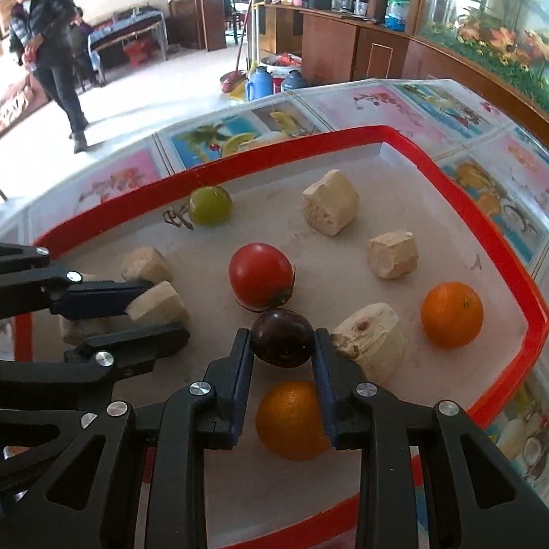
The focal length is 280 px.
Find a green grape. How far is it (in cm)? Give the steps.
Pixel: (211, 205)
Edges: (188, 206), (232, 206)
Size in pixels = 232 - 188 = 44 px
True size: about 2.6 cm
Depth = focal length * true size / size in pixels = 280 * 2.6 / 44 = 16.5 cm
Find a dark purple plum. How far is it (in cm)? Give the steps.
Pixel: (283, 336)
Edges: (250, 338), (313, 338)
Size in pixels = 313 - 250 = 63 px
True size: about 2.6 cm
Depth = focal length * true size / size in pixels = 280 * 2.6 / 63 = 11.6 cm
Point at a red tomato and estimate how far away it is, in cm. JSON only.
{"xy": [260, 273], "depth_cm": 12.4}
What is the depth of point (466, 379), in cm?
11.8
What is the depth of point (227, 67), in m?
2.148
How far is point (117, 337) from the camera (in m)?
0.093
